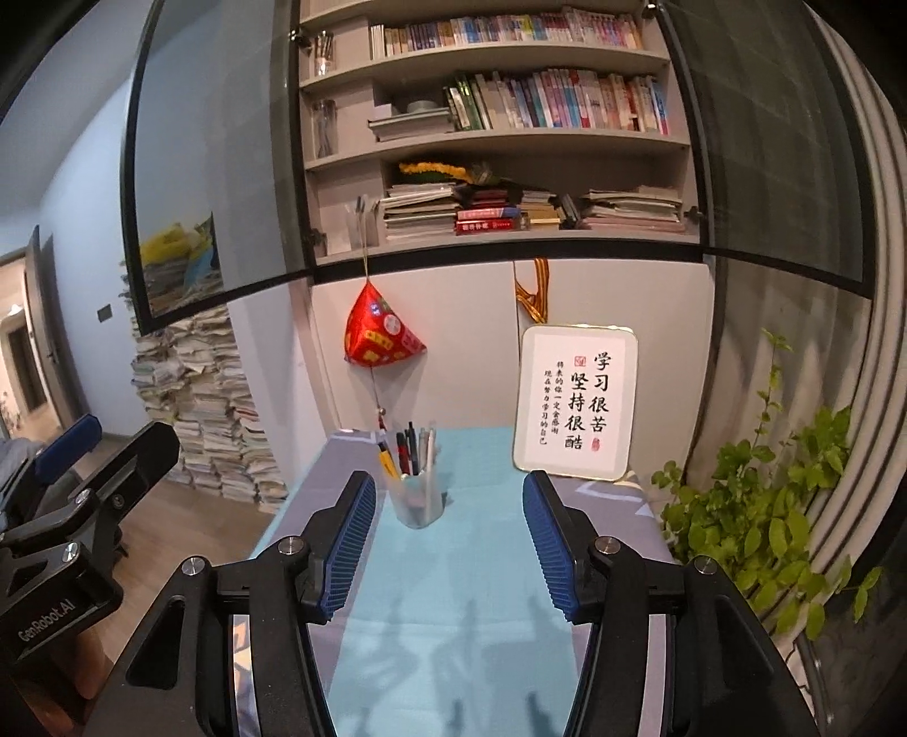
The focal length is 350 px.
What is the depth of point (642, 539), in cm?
38.6
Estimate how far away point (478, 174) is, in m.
0.799
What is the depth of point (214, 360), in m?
1.008
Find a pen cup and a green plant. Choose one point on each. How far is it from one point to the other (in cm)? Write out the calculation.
Pen cup: pixel (417, 497), depth ≈ 45.2 cm
Green plant: pixel (719, 528), depth ≈ 48.2 cm
Difference across the image ≈ 57.4 cm
Depth difference = 48.2 - 45.2 = 3.0 cm
Straight-line distance = sqrt(difference across the image^2 + depth difference^2) = sqrt(57.4^2 + 3.0^2) = 57.5 cm
